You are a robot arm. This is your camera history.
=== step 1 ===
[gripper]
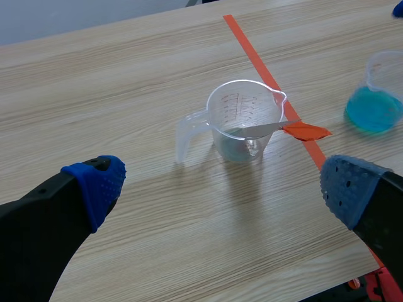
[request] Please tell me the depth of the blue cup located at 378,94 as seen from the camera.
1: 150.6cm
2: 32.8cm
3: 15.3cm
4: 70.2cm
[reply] 2
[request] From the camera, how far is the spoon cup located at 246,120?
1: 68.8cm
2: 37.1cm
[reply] 2
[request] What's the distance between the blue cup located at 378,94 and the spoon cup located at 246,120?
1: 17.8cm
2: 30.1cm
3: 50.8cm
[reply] 1
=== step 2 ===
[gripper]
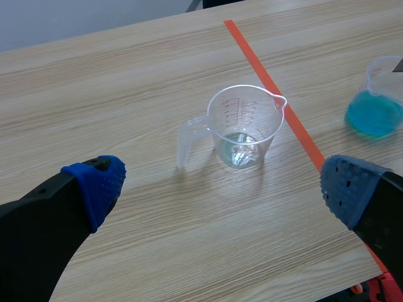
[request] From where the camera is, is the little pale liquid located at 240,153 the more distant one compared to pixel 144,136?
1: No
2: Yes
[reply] 1
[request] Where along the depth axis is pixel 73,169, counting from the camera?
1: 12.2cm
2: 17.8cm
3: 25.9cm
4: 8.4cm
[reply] 4
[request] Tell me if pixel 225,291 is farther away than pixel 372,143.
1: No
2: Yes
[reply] 1
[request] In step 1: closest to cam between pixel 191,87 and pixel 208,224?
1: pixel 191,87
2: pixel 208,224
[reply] 2
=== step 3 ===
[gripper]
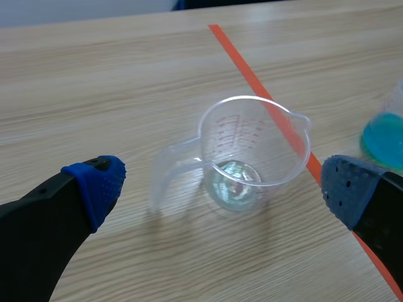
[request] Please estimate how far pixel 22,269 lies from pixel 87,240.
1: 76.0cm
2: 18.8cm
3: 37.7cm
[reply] 2
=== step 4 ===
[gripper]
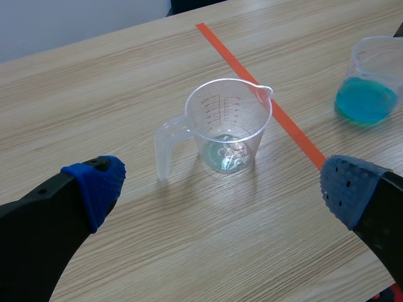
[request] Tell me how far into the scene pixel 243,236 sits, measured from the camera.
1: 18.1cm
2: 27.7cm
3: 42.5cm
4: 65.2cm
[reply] 2
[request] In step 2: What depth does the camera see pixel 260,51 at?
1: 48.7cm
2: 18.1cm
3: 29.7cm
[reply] 1
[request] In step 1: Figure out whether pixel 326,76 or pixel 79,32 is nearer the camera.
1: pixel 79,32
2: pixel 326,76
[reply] 2
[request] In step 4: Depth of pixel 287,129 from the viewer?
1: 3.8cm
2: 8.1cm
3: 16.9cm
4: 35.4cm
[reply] 4
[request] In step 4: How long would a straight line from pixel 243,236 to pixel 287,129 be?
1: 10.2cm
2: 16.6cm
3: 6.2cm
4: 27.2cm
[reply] 2
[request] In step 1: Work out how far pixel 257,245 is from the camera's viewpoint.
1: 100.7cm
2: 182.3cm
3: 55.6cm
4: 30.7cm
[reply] 4
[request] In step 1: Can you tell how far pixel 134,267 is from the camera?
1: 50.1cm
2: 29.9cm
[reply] 2
